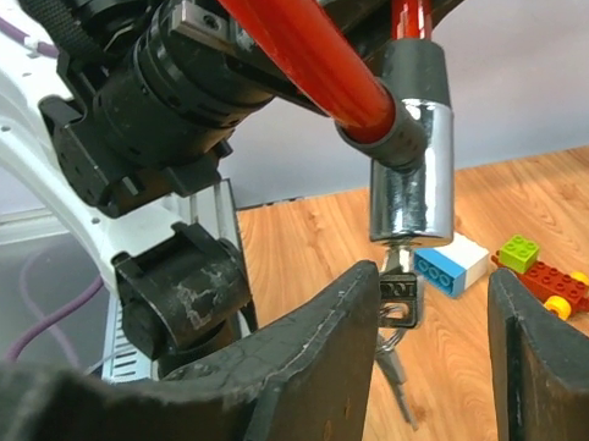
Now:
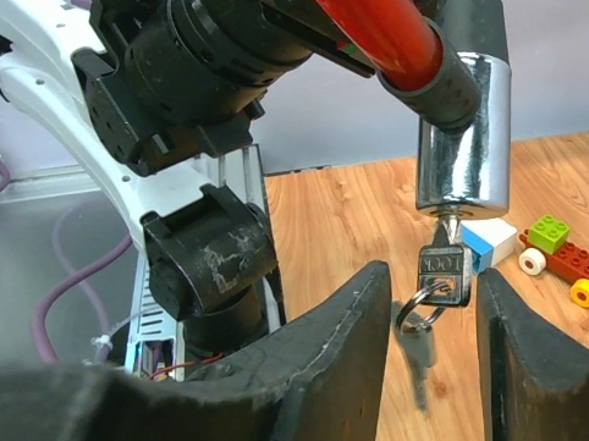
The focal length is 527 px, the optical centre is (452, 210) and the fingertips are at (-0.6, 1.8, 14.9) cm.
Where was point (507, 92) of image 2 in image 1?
[450, 133]
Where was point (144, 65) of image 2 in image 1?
[112, 112]
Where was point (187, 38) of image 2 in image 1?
[154, 85]
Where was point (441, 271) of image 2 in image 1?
[396, 297]
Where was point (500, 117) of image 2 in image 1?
[444, 157]
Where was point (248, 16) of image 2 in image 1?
[212, 65]
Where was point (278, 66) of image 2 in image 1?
[242, 108]
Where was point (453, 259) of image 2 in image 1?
[408, 286]
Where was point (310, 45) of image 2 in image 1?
[272, 90]
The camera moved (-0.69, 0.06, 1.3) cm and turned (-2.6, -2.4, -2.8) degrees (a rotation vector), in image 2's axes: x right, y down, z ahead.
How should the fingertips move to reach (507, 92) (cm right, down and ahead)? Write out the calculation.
Same point in image 1: (450, 133)
Lens distortion: small
Without the rotation = (450, 133) rotated by (2.6, 2.4, 2.8) degrees = (477, 109)
Disparity in x = 477 − 507 = -30 px
Pixels from centre = 477 − 452 = 25 px
Depth = (focal length × move right − pixels from centre × move ahead) / disparity = (527 × (-0.69) − 25 × 1.3) / (-30) = (-363.63 − 32.5) / (-30) = -396.13 / (-30) = 13.2 cm
Right of the camera = (x − centre x) × depth / focal length = (507 − 452) × 13.2 / 527 = 1.4 cm
Down from the camera = (y − centre y) × depth / focal length = (92 − 210) × 13.2 / 527 = -3.0 cm
From the fingertips = (right, down, depth) − fingertips = (1.4, -3.0, 13.2) − (-0.6, 1.8, 14.9) = (2.0, -4.8, -1.7) cm
Between the fingers? no
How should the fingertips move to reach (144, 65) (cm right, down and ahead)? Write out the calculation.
Same point in image 1: (112, 112)
Lens distortion: small
Without the rotation = (112, 112) rotated by (2.6, 2.4, 2.8) degrees = (145, 74)
Disparity in y = 74 − 65 = 9 px, too small to triangulate
Depth by eye ≈ 23.8 cm
Right of the camera ≈ -14.1 cm
Down from the camera ≈ -6.7 cm
From the fingertips = (right, down, depth) − fingertips = (-14.1, -6.7, 23.8) − (-0.6, 1.8, 14.9) = (-13.5, -8.5, 8.9) cm
Between the fingers? no
